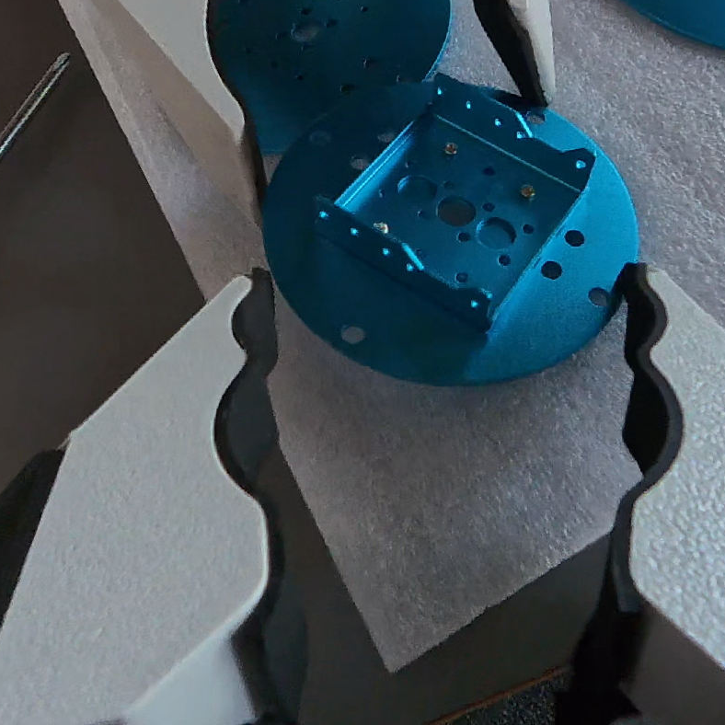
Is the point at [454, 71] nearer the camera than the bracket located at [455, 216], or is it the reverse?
the bracket located at [455, 216]
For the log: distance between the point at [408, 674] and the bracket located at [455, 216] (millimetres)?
about 91 millimetres
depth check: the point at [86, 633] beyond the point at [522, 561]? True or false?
false
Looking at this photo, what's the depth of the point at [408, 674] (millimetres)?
about 138 millimetres
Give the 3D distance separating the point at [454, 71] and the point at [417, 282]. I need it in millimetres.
about 73 millimetres
